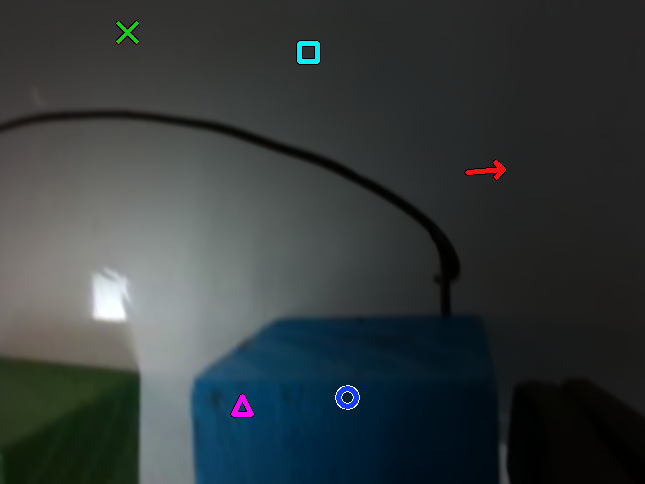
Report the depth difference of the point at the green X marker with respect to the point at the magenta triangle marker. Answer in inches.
2.1

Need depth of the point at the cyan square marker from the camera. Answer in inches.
5.7

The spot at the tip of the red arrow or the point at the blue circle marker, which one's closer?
point at the blue circle marker

